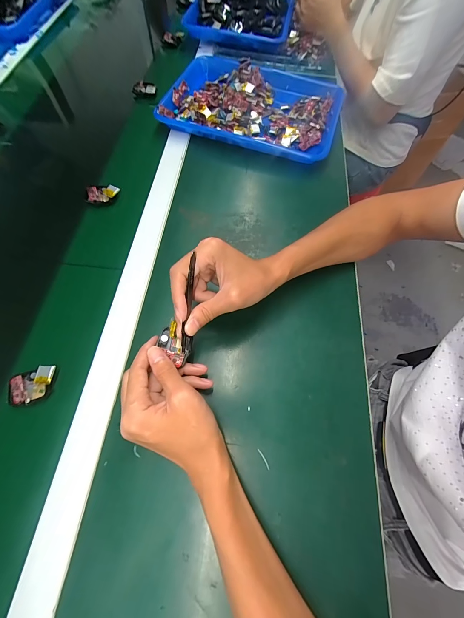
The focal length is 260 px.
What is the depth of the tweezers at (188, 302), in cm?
26.9
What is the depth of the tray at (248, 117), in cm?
53.1
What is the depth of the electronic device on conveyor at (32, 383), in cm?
30.7
